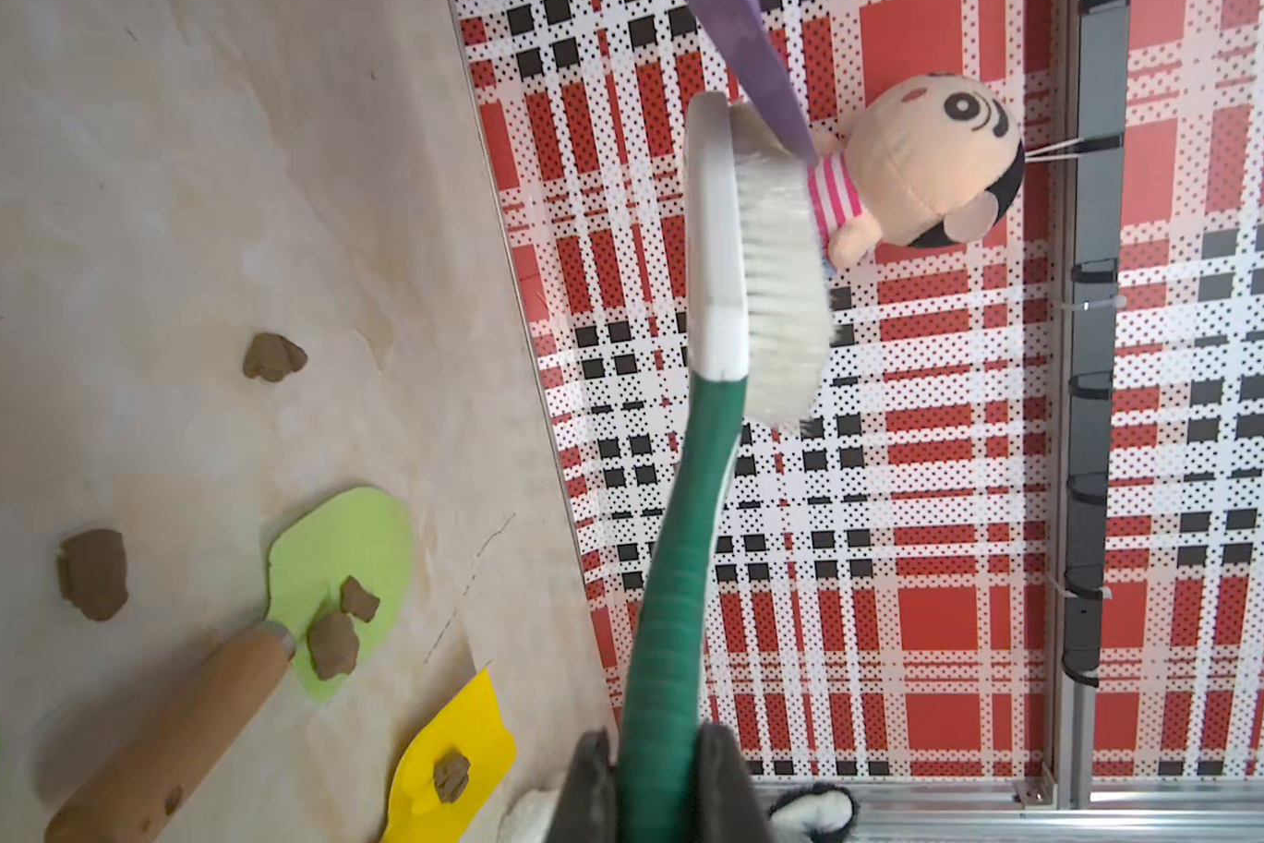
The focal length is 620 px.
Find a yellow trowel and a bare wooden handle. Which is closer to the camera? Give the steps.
Yellow trowel: at (444, 788), depth ~ 33.7 cm
Bare wooden handle: at (105, 826), depth ~ 15.7 cm
Depths: 15.7 < 33.7
Closer to the camera: bare wooden handle
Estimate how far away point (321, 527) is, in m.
0.279
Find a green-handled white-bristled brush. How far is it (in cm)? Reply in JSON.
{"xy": [758, 288], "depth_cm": 12.7}
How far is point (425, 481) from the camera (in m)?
0.371
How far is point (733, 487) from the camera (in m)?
0.623
